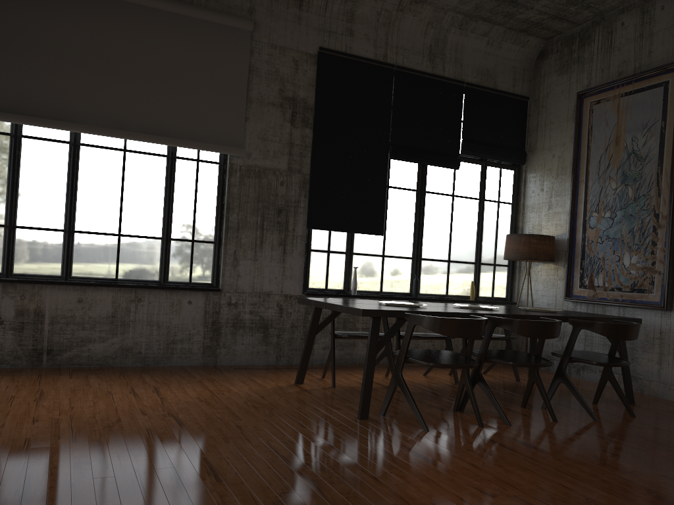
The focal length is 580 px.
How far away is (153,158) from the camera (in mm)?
7258

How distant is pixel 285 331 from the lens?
7959mm

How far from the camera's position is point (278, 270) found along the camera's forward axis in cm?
789

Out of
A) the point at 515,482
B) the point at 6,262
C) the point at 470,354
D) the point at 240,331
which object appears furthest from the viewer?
the point at 240,331

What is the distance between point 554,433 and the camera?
5.21 metres

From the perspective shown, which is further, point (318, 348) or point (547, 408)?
point (318, 348)

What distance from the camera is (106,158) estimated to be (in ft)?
23.1

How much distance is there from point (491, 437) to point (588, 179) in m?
5.01

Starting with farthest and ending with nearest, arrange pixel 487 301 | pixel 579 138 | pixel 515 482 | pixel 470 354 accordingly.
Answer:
pixel 487 301, pixel 579 138, pixel 470 354, pixel 515 482

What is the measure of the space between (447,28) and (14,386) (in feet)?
24.6

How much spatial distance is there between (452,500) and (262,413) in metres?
2.24

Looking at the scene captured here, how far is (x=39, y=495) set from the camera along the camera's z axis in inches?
125

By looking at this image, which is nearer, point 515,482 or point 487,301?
point 515,482

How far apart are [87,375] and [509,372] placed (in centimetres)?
571

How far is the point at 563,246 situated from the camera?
8862mm

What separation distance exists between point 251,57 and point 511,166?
4578mm

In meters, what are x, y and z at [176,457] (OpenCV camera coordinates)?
(-1.08, 1.26, 3.93)

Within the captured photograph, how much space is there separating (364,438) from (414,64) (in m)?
6.07

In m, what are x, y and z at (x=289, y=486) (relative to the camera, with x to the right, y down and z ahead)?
(-0.29, 1.31, 3.55)

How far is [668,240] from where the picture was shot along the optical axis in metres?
7.19

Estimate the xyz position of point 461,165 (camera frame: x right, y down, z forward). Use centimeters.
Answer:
(198, -168, 924)

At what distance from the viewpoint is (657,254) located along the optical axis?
24.2ft

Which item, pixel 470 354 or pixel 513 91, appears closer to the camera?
pixel 470 354
